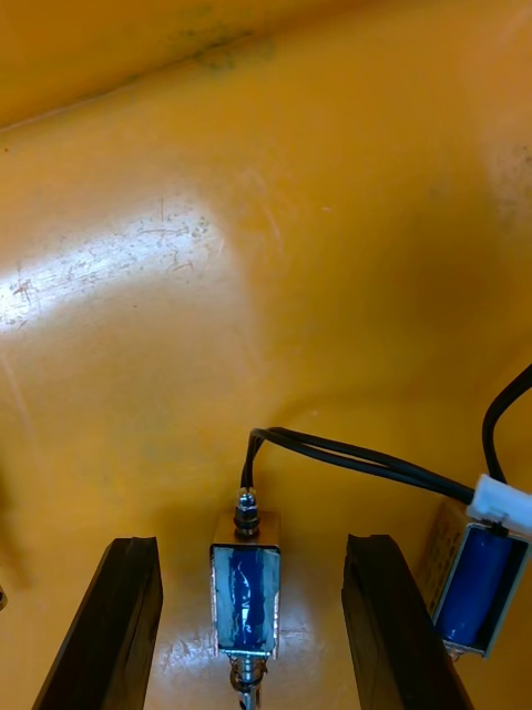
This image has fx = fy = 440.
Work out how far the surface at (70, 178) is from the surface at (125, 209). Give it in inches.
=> 0.6 inches
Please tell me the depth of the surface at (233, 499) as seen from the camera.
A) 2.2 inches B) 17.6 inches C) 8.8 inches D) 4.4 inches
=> D
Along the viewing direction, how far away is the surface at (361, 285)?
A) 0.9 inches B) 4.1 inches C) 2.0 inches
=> B
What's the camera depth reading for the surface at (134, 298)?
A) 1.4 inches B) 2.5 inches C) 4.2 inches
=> C
